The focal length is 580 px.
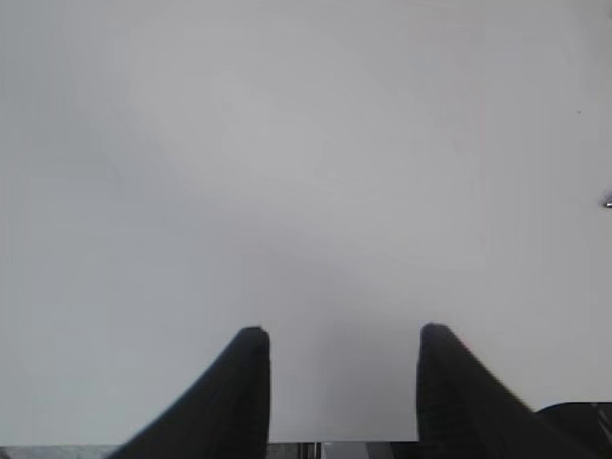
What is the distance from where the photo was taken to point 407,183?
0.355m

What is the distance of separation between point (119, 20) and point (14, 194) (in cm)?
11.9

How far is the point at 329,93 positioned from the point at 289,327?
146mm

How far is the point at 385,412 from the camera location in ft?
1.206

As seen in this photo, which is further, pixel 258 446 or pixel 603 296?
pixel 603 296

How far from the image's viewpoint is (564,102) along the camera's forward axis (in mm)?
353

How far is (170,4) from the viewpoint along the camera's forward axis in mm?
344

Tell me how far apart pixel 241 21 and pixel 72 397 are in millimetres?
248

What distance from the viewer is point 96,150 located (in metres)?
0.351

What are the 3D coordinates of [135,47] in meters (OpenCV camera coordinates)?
(-0.100, -0.107, 0.346)

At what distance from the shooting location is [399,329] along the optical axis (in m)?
0.363

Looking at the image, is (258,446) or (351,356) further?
(351,356)

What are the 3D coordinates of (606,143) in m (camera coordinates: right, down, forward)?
(0.188, -0.054, 0.355)

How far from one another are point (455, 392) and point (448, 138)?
0.283 meters

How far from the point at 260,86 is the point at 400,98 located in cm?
8.6

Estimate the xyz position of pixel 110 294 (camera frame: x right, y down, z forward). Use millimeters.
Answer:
(-118, 39, 358)

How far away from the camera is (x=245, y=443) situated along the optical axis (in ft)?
0.312

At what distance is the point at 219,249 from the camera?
0.357 metres

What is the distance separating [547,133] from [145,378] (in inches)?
11.40

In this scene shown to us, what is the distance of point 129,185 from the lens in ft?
1.157

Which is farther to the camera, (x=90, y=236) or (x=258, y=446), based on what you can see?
(x=90, y=236)
